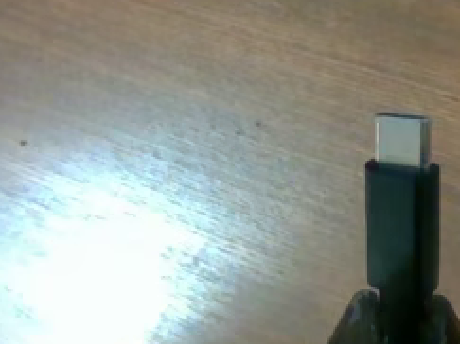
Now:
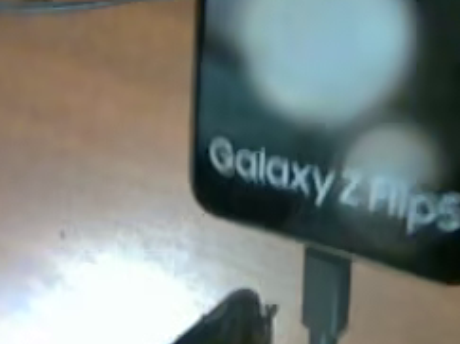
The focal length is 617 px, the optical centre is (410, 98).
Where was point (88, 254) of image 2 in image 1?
[52, 163]
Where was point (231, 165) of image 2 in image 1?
moved
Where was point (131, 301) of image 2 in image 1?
[105, 214]
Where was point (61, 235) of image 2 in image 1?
[21, 142]
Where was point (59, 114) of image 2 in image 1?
[7, 4]
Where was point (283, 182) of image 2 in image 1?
moved
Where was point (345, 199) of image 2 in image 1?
moved
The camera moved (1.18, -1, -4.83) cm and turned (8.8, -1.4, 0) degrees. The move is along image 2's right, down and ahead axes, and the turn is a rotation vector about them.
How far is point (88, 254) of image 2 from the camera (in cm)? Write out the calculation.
In image 1: (52, 163)
Lens distortion: small
Without the rotation = (52, 163) rotated by (-8.8, 1.4, 0) degrees = (62, 260)
Parallax in x = 62 - 88 = -26 px
Pixels from centre = 62 - 410 = -348 px
Depth = (focal length * move right - pixels from centre * move ahead) / parallax = (617 * 1.18 - (-348) * (-4.83)) / (-26) = (728.06 - 1680.84) / (-26) = -952.78 / (-26) = 36.6 cm
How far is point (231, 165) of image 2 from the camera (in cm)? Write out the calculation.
In image 1: it moved, so can't triangulate
Estimated depth ≈ 12.9 cm
